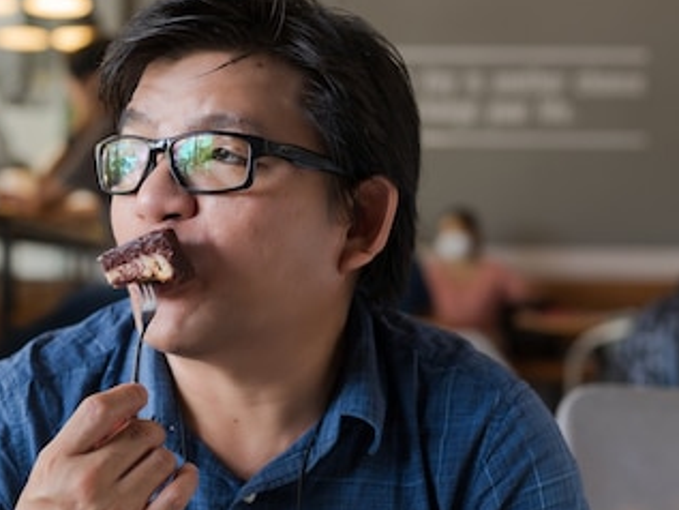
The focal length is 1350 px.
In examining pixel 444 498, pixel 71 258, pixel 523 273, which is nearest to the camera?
pixel 444 498

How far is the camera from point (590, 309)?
8274 millimetres

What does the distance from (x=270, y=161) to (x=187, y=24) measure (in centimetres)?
15

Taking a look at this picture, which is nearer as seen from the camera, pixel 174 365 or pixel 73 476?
pixel 73 476

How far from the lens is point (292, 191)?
1.20 m

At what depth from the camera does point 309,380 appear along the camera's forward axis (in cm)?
130

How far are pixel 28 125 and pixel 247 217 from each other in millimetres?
5950

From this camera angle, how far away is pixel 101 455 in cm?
104

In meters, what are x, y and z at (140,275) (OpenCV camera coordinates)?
(-0.16, 0.02, 1.11)

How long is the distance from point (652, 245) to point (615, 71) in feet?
3.55

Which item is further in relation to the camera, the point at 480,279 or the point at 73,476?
the point at 480,279

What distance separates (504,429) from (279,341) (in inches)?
9.1

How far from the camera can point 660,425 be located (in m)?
1.94

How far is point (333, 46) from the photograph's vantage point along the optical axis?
4.05 ft

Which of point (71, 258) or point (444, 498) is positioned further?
point (71, 258)

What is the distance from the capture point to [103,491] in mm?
1037

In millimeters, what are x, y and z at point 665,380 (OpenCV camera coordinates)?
(796, 309, 3375)

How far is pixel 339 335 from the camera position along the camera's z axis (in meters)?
1.35

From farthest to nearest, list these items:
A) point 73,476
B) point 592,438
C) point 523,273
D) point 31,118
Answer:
point 523,273, point 31,118, point 592,438, point 73,476

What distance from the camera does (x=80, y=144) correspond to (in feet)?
13.4

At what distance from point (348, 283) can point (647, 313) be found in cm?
231

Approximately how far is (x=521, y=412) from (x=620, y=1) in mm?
7545

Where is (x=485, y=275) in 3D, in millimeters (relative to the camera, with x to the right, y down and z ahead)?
(819, 117, 7721)
